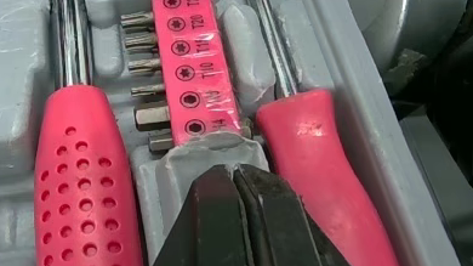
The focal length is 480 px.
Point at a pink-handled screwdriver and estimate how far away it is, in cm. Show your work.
Position in the image: (335, 192)
Endpoints: (280, 173), (342, 148)
Span in pixels = √((342 - 280)² + (173 - 148)²) = 67 px
Real span ≈ 1.5 cm
Distance from the camera = focal length × real span / span in pixels = 480 × 1.5 / 67 = 10.7 cm
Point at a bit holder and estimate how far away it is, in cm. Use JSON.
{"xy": [186, 72], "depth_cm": 11.6}
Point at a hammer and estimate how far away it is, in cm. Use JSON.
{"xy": [73, 205], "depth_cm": 9.7}
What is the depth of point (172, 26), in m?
0.122
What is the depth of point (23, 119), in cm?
10.9
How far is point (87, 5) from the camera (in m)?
0.128
